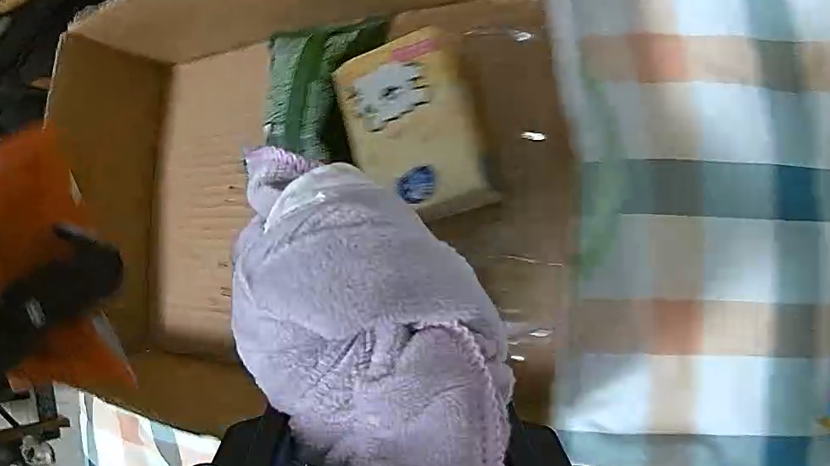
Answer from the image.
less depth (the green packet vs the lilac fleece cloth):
lilac fleece cloth
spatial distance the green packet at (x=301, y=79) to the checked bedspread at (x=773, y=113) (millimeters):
268
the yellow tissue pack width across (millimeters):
67
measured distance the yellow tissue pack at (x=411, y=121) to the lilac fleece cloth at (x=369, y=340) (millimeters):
184
